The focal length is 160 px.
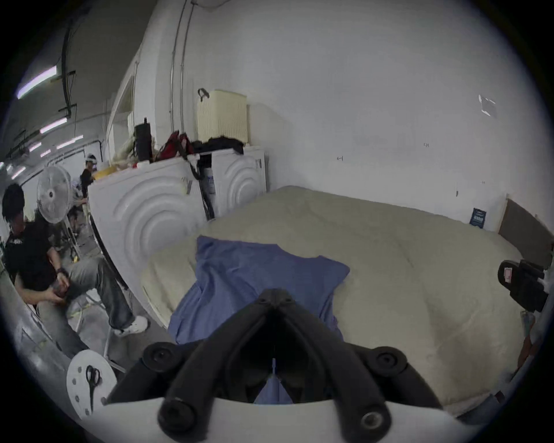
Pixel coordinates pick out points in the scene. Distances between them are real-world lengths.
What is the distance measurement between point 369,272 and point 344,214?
1.380 ft

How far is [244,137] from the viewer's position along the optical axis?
4.205 ft

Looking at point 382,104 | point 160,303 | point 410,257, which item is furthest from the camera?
point 382,104

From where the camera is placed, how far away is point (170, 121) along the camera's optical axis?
3.872 feet

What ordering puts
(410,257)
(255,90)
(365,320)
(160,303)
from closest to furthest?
(365,320) → (160,303) → (410,257) → (255,90)

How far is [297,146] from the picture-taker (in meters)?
1.223

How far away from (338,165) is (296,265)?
0.950 metres

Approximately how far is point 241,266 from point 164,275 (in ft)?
0.871

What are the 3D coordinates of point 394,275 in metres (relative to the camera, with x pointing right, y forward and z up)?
(0.352, 0.394, -0.160)

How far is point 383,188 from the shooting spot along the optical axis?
1.016m

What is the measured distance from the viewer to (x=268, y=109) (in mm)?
1197

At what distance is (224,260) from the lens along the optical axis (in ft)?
1.605

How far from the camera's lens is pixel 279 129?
123.3 centimetres

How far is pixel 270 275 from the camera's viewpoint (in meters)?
0.430

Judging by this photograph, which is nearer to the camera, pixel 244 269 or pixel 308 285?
pixel 308 285

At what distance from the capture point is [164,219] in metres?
0.641

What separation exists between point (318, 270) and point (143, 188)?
0.722m

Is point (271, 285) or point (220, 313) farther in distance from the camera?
point (271, 285)

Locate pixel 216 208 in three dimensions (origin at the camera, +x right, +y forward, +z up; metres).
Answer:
(-0.372, 0.952, 0.081)

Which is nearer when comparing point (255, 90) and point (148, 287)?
point (148, 287)

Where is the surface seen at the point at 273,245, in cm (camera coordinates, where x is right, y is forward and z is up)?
(-1.4, 57.0, -8.1)

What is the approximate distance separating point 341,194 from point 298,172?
39.6cm

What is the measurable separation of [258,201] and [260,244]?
1.547 feet
